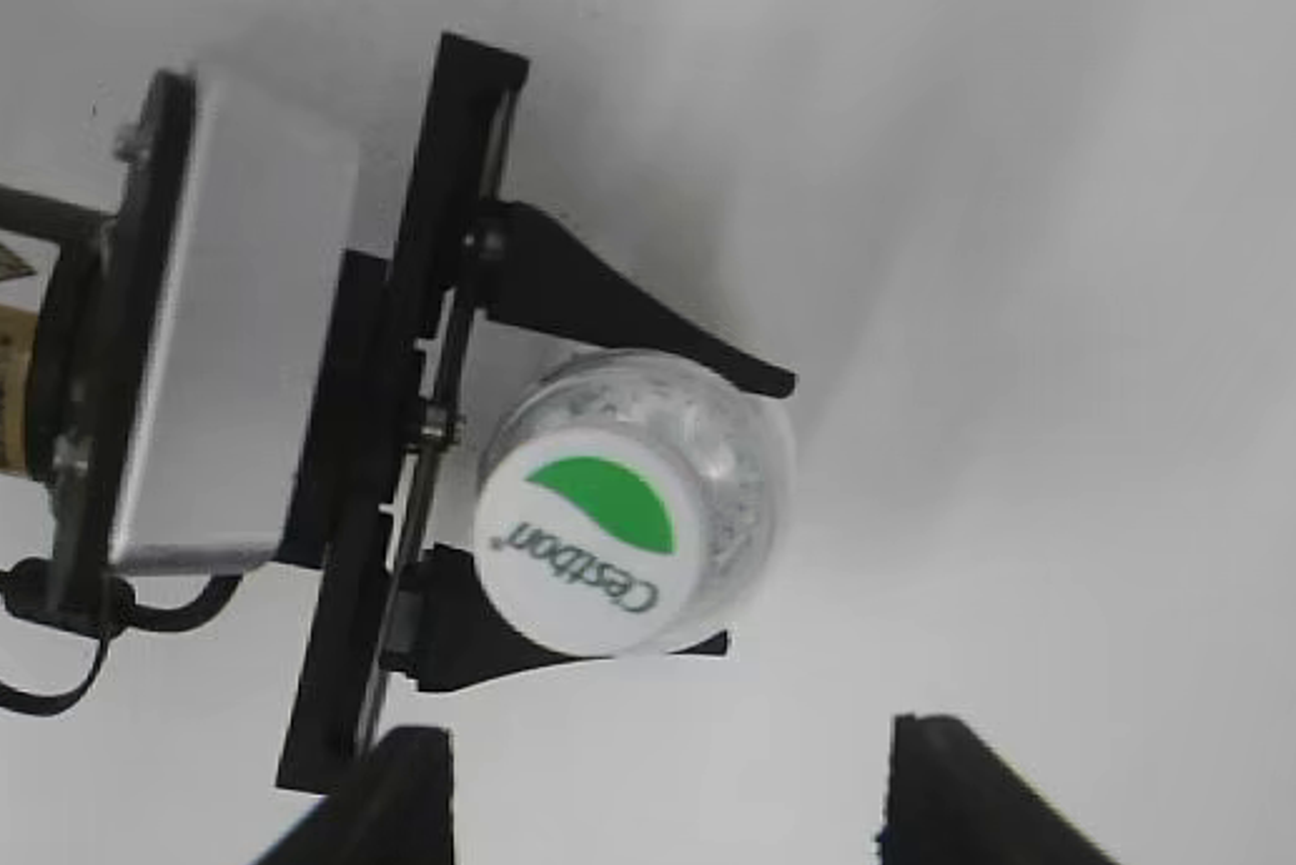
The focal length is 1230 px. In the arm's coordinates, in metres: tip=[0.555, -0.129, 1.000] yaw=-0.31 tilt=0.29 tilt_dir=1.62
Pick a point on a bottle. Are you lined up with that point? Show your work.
Bottle: at (637, 475)
Spot straight below the gripper: (724, 603)
Error right in the image ≈ -0.009 m
Error up in the image ≈ 0.030 m
Image right, in the arm's axes = (cos(yaw), sin(yaw)) = (cos(-0.31), sin(-0.31)) = (0.952, -0.305)
Image up, in the arm's axes = (-sin(yaw), cos(yaw)) = (0.305, 0.952)
Move = error right * image right + error up * image up = -0.009 * (0.952, -0.305) + 0.030 * (0.305, 0.952) = (0.001, 0.031) m
New position = tip + move = (0.555, -0.129) + (0.001, 0.031) = (0.556, -0.098) m
Length of the move = sqrt(0.001^2 + 0.031^2) = 0.031 m
Lined up (within 0.02 m)? 0.031 >= 0.02, so no
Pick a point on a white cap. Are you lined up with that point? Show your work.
White cap: at (592, 520)
Spot straight below the gripper: (724, 603)
Error right in the image ≈ -0.014 m
Error up in the image ≈ 0.024 m
Image right, in the arm's axes = (cos(yaw), sin(yaw)) = (cos(-0.31), sin(-0.31)) = (0.952, -0.305)
Image up, in the arm's axes = (-sin(yaw), cos(yaw)) = (0.305, 0.952)
Move = error right * image right + error up * image up = -0.014 * (0.952, -0.305) + 0.024 * (0.305, 0.952) = (-0.006, 0.027) m
New position = tip + move = (0.555, -0.129) + (-0.006, 0.027) = (0.549, -0.102) m
Length of the move = sqrt((-0.006)^2 + 0.027^2) = 0.028 m
Lined up (within 0.02 m)? 0.028 >= 0.02, so no
